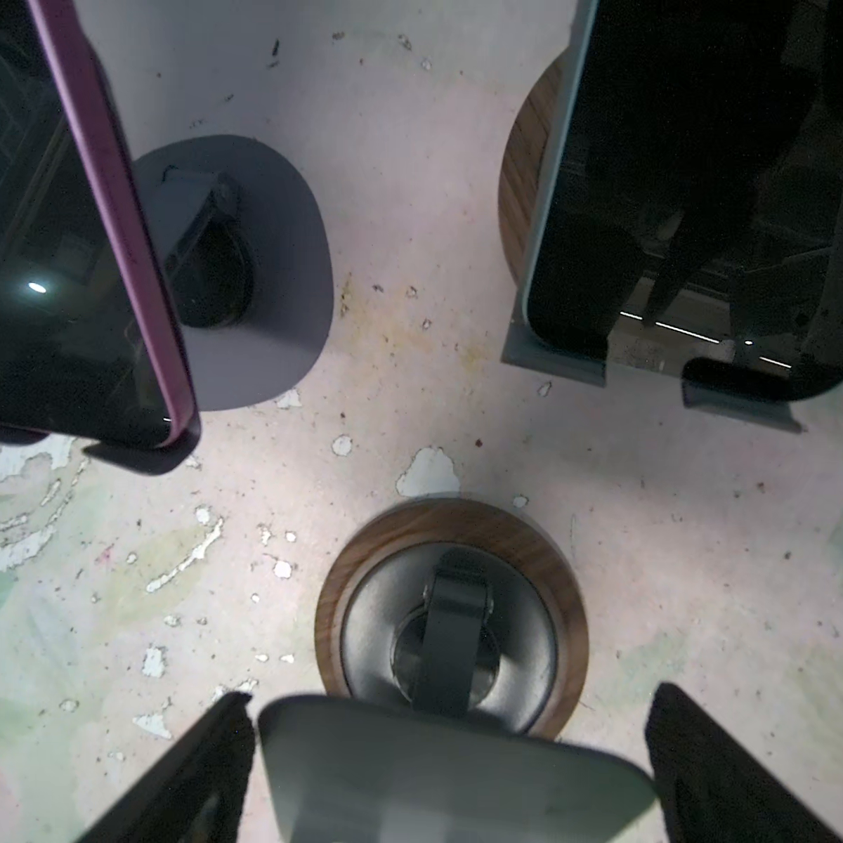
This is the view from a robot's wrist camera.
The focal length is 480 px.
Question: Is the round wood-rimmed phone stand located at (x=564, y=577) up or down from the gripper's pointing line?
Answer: down

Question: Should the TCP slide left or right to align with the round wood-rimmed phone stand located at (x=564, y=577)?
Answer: right

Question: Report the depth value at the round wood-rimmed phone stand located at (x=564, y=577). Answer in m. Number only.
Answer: 0.156

